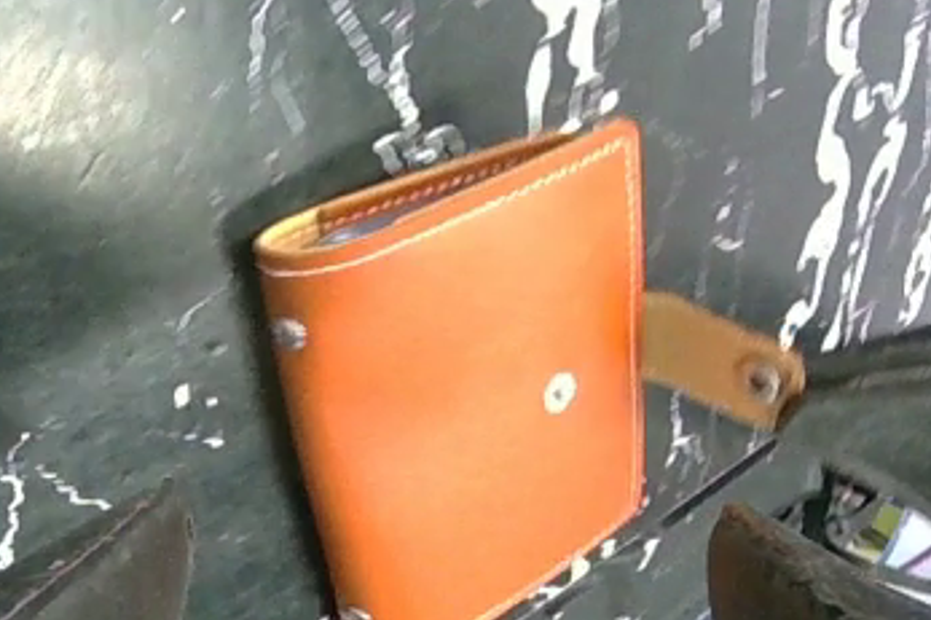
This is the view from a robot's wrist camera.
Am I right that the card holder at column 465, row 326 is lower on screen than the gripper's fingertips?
no

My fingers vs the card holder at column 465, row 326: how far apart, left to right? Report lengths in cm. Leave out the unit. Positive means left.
-0.3

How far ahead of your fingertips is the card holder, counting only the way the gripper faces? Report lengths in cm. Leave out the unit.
5.1

